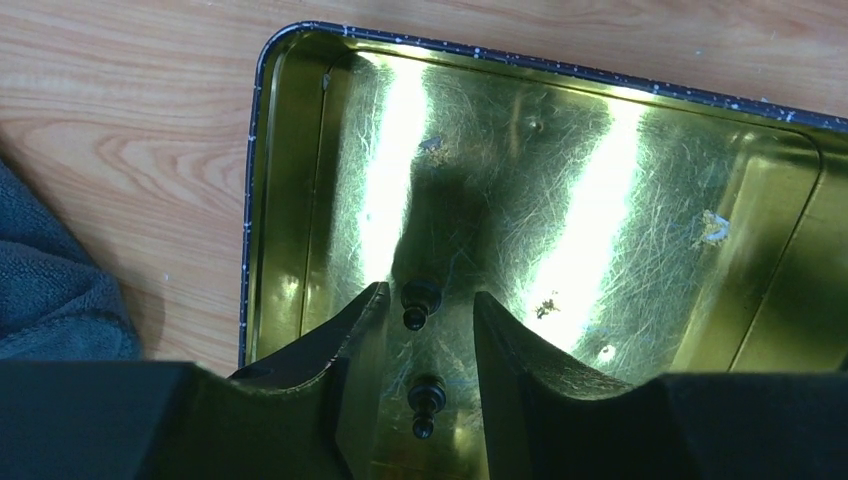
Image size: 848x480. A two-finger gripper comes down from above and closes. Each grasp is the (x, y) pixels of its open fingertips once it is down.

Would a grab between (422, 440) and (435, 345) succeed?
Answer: Yes

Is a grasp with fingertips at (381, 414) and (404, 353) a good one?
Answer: No

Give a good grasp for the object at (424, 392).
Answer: [[379, 384], [476, 409]]

